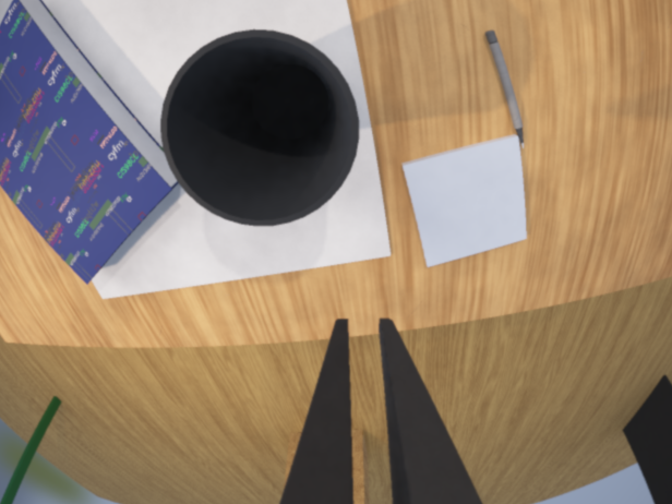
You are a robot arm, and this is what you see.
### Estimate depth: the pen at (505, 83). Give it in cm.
Looks like 19.2 centimetres.

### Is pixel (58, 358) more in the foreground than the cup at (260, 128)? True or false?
False.

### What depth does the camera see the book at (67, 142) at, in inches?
Around 7.5 inches.

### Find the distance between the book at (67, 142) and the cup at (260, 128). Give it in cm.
I get 14.9 centimetres.

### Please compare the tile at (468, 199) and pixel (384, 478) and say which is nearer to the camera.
The nearer one is the tile at (468, 199).

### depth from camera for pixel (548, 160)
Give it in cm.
Somewhere near 22.5 centimetres.

